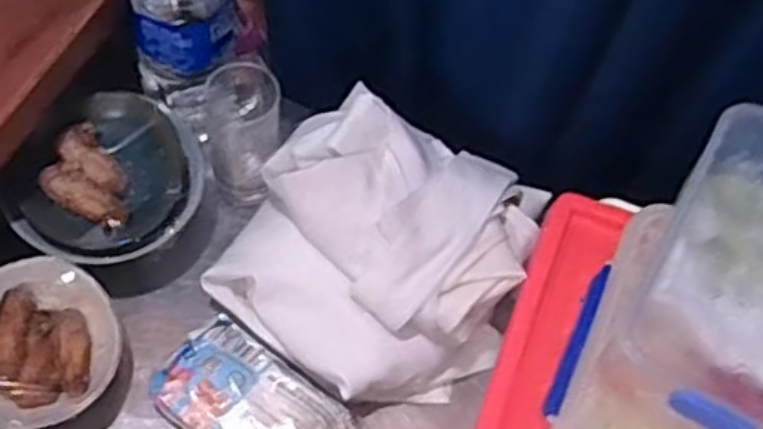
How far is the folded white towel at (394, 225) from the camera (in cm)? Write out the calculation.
Edge pixels: (250, 218), (495, 358)
Actual size: about 23.9 cm
Size in the image = sqrt((495 - 250)^2 + (358 - 218)^2) = 282 px
Focal length: about 840 px
Distance = focal length * actual size / size in the image = 840 * 23.9 / 282 = 71.2 cm
